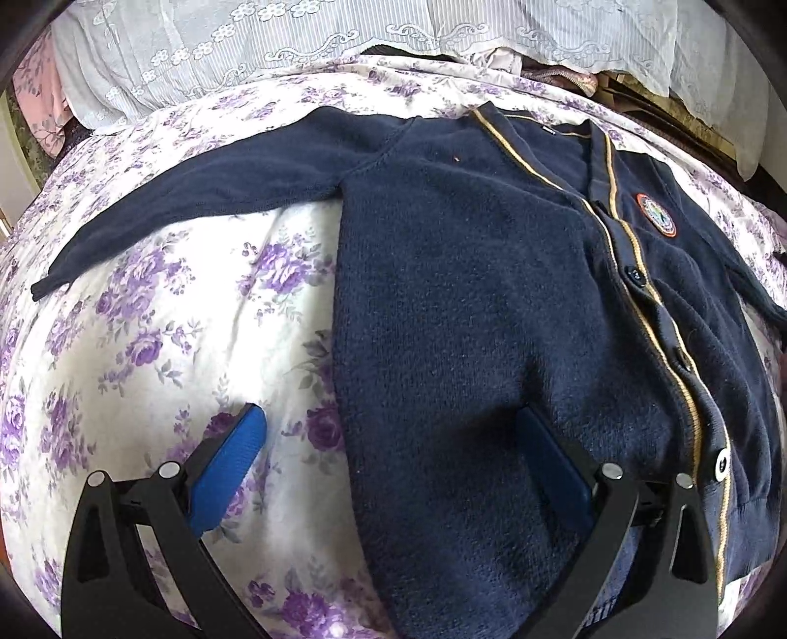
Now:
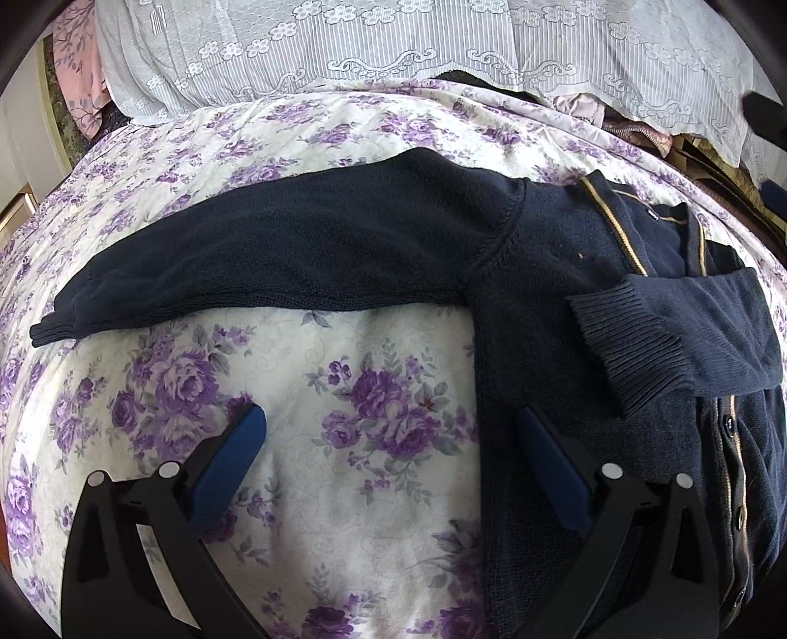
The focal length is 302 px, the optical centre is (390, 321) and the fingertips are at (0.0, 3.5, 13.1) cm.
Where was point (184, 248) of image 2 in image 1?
[149, 200]
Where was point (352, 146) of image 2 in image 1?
[276, 117]
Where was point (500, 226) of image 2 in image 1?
[382, 146]
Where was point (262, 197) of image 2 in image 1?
[206, 159]
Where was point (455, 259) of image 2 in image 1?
[338, 170]
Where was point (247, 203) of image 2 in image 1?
[195, 164]
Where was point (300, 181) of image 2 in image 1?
[233, 145]
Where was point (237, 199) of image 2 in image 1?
[188, 164]
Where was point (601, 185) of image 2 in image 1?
[489, 110]
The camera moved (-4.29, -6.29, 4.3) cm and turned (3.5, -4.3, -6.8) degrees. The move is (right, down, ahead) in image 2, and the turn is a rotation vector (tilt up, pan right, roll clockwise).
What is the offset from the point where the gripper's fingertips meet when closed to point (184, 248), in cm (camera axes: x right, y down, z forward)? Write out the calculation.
In image 1: (149, 200)
Lens distortion: too large to triangulate
Depth by eye: about 14.0 cm
Right of the camera: about -11.8 cm
Down from the camera: about -4.2 cm
Offset = (right, down, depth) - fingertips = (-11.8, -4.2, 14.0) - (0.0, 3.5, 13.1) = (-11.8, -7.7, 0.9) cm
Between the fingers? no
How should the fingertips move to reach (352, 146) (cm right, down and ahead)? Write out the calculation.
In image 1: (276, 117)
Lens distortion: too large to triangulate
Depth by eye: about 22.7 cm
Right of the camera: about -3.2 cm
Down from the camera: about -15.1 cm
Offset = (right, down, depth) - fingertips = (-3.2, -15.1, 22.7) - (0.0, 3.5, 13.1) = (-3.2, -18.6, 9.6) cm
Between the fingers? no
